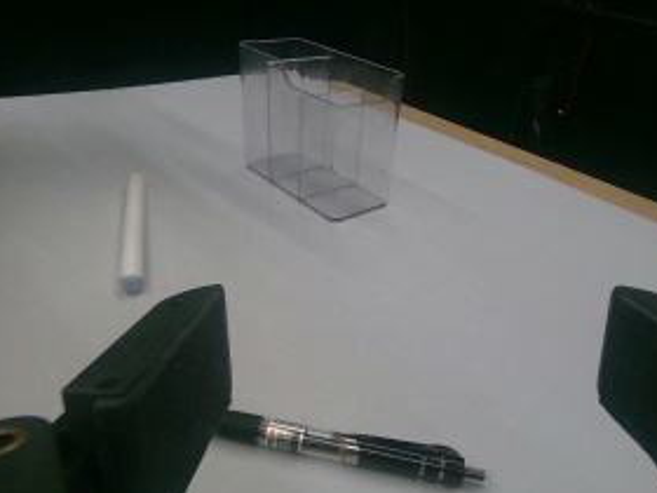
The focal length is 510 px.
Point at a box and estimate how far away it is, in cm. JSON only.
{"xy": [289, 156], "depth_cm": 38.4}
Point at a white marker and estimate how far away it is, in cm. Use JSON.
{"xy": [134, 203], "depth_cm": 35.1}
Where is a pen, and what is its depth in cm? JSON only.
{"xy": [428, 463], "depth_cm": 20.2}
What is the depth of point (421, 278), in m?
0.327
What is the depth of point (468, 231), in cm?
38.6
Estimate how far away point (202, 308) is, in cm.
8.4
